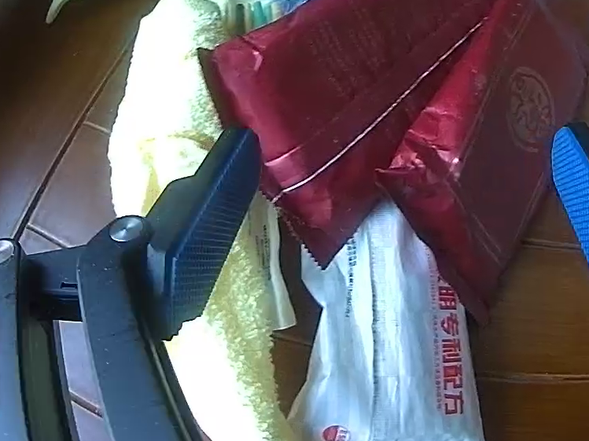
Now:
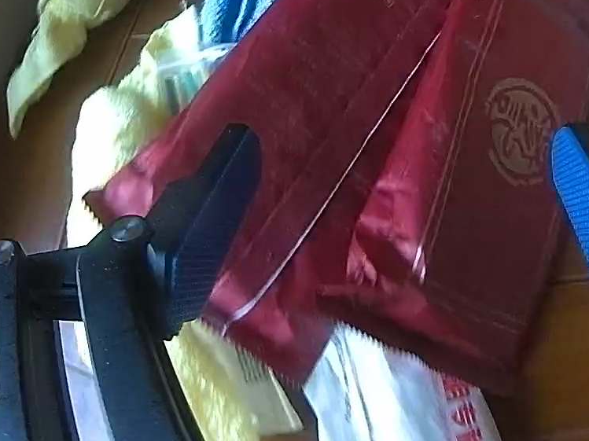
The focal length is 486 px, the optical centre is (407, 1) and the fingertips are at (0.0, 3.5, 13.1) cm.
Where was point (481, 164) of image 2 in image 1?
[499, 121]
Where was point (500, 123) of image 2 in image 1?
[516, 96]
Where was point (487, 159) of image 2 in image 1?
[504, 118]
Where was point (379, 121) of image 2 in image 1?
[431, 68]
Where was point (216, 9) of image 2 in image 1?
out of view
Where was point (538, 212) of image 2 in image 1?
[528, 175]
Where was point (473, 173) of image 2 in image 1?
[494, 126]
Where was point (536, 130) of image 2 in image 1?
[538, 112]
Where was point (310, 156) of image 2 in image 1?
[380, 75]
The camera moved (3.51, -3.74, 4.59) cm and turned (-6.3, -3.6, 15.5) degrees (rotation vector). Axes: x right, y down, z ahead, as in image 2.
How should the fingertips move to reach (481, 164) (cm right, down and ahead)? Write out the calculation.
Match in image 1: (499, 121)
Lens distortion: small
Without the rotation = (499, 121) rotated by (6.3, 3.6, -15.5) degrees = (550, 35)
Disparity in y = 35 − 164 = -129 px
Pixels from centre = 35 − 1 = 34 px
Depth = (focal length × move down − pixels from centre × move ahead) / disparity = (486 × (-3.74) − 34 × 4.59) / (-129) = (-1817.64 − 156.06) / (-129) = -1973.7 / (-129) = 15.3 cm
Right of the camera ≈ 2.4 cm
Down from the camera ≈ 5.4 cm
From the fingertips = (right, down, depth) − fingertips = (2.4, 5.4, 15.3) − (0.0, 3.5, 13.1) = (2.4, 1.9, 2.2) cm
Between the fingers? no
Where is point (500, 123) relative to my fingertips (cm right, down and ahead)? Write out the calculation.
Match in image 1: (516, 96)
Lens distortion: small
Without the rotation = (516, 96) rotated by (6.3, 3.6, -15.5) degrees = (561, 7)
Disparity in y = 7 − 123 = -116 px
Pixels from centre = 7 − 1 = 6 px
Depth = (focal length × move down − pixels from centre × move ahead) / disparity = (486 × (-3.74) − 6 × 4.59) / (-116) = (-1817.64 − 27.54) / (-116) = -1845.18 / (-116) = 15.9 cm
Right of the camera ≈ 3.2 cm
Down from the camera ≈ 4.1 cm
From the fingertips = (right, down, depth) − fingertips = (3.2, 4.1, 15.9) − (0.0, 3.5, 13.1) = (3.2, 0.6, 2.8) cm
Between the fingers? no
